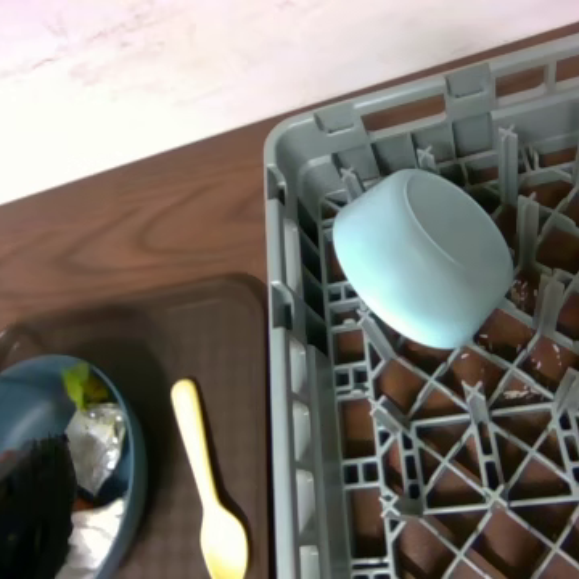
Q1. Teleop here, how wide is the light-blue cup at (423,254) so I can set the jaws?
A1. Close to 10.3 cm.

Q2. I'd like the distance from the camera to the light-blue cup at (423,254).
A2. Somewhere near 30.2 cm.

